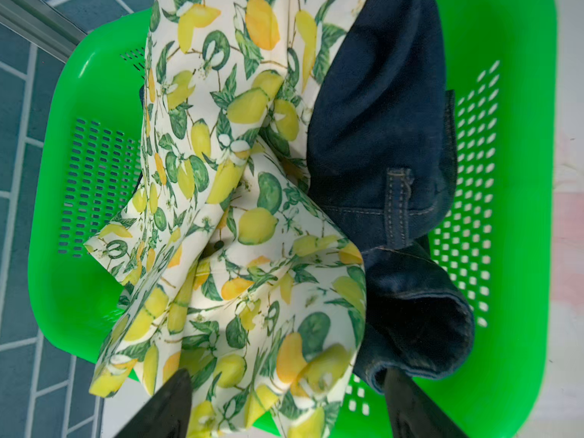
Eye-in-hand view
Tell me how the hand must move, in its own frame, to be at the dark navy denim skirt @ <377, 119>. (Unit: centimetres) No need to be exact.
right: 5 cm, up: 7 cm, forward: 9 cm
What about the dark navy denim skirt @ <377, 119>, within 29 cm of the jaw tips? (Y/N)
Y
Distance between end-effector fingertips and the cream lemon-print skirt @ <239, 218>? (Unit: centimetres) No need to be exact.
~9 cm
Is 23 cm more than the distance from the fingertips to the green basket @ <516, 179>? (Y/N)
Y
